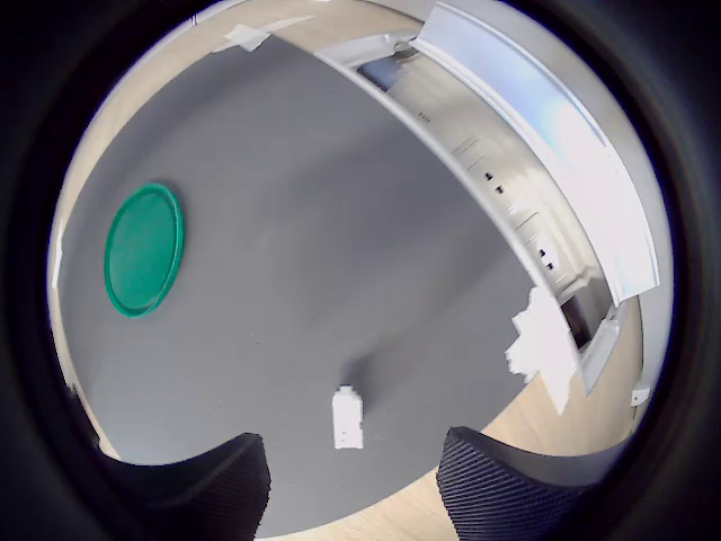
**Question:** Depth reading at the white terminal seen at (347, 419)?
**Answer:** About 12.6 cm.

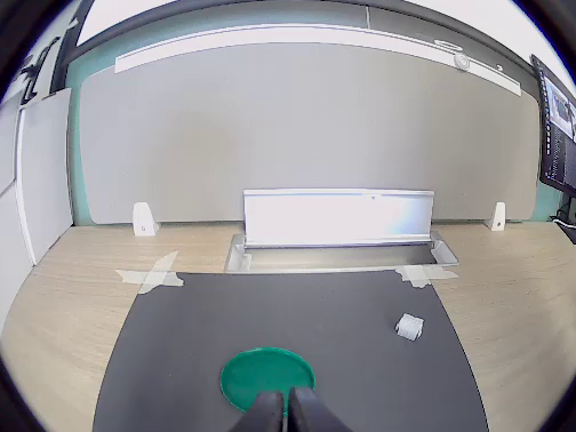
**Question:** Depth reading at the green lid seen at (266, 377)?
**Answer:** About 26.5 cm.

